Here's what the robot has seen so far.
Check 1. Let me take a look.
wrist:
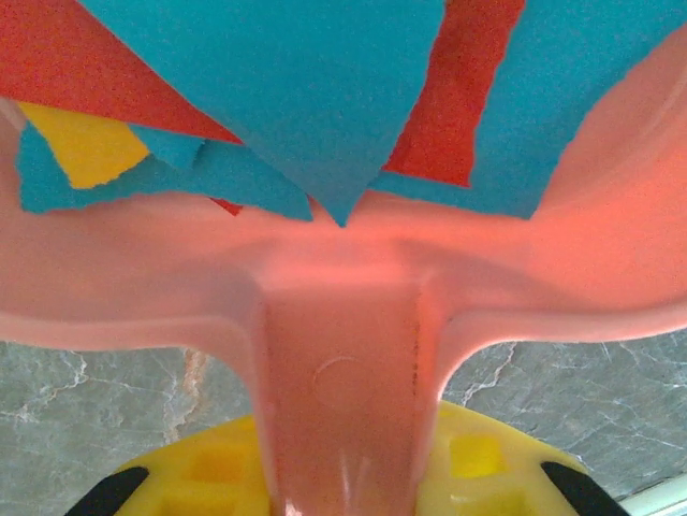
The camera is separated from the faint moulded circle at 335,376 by 2.6 inches.
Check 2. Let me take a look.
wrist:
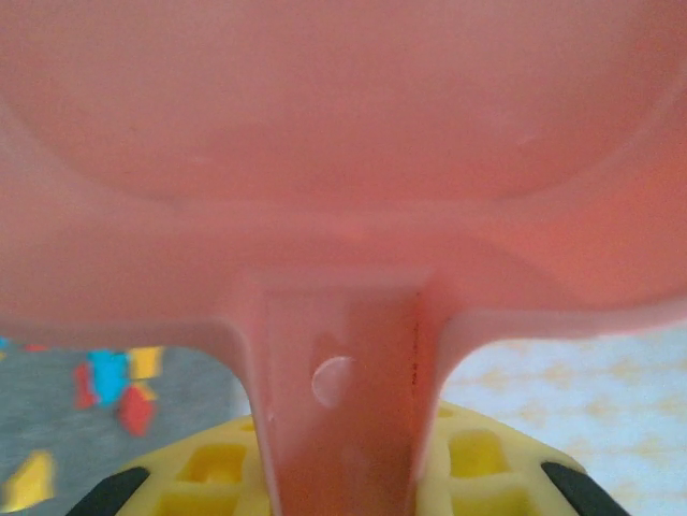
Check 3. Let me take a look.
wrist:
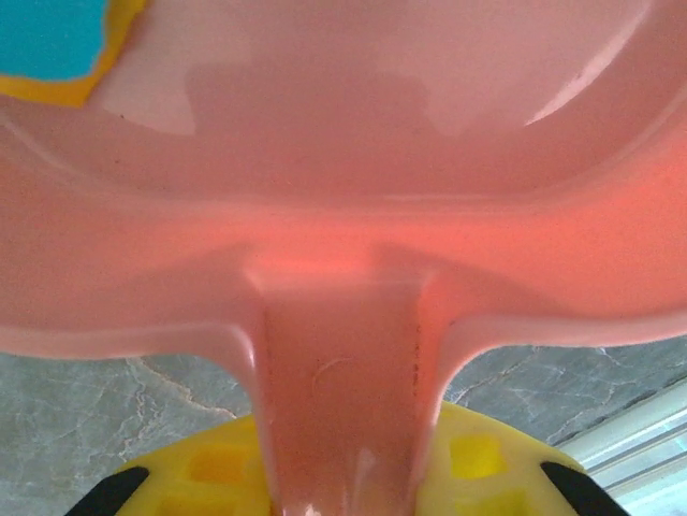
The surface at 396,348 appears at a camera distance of 2.5 inches.
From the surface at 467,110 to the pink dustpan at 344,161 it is 0.9 inches.
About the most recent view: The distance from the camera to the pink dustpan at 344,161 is 3.0 inches.
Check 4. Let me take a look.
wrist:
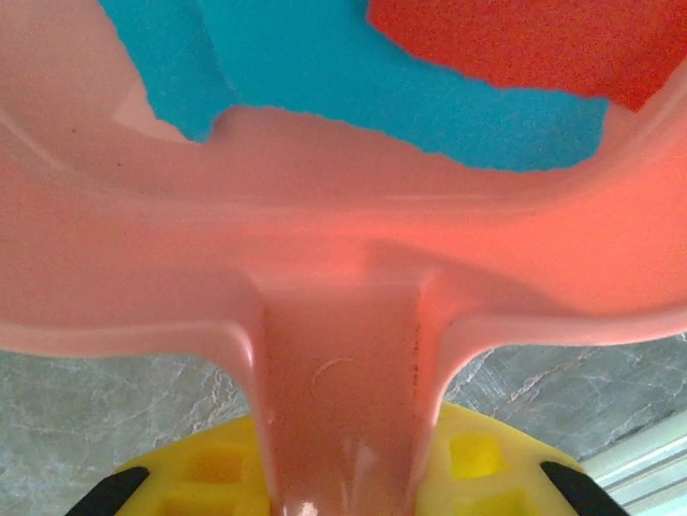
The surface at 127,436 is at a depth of 5.5 inches.
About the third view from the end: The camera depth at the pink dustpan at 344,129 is 3.0 inches.
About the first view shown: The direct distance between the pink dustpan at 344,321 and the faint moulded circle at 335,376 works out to 0.4 inches.
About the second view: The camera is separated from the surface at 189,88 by 2.9 inches.
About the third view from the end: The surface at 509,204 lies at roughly 3.0 inches from the camera.
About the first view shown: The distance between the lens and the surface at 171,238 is 2.8 inches.
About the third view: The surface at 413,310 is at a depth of 2.4 inches.
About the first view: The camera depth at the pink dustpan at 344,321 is 2.5 inches.
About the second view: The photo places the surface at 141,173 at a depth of 3.1 inches.
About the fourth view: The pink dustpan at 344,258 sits 2.5 inches from the camera.
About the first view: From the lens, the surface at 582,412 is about 5.5 inches away.
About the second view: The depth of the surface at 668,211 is 2.6 inches.
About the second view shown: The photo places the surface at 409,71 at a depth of 2.9 inches.
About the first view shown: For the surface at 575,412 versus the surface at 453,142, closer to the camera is the surface at 453,142.
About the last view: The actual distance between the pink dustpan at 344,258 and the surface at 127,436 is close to 4.7 inches.
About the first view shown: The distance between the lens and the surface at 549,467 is 2.5 inches.
